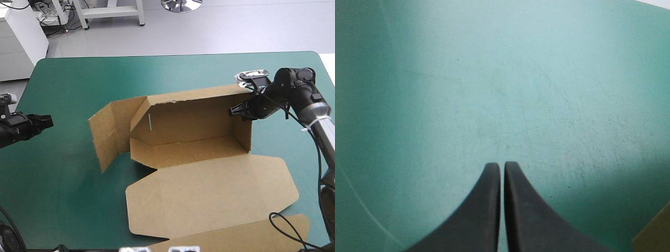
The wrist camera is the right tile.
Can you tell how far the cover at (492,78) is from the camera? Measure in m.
0.38 m

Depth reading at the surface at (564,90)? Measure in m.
0.41 m

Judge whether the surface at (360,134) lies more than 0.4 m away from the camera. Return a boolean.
false

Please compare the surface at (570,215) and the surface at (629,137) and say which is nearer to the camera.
the surface at (570,215)

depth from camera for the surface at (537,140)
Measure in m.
0.35 m

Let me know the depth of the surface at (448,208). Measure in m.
0.28 m

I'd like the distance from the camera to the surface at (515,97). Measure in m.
0.37 m

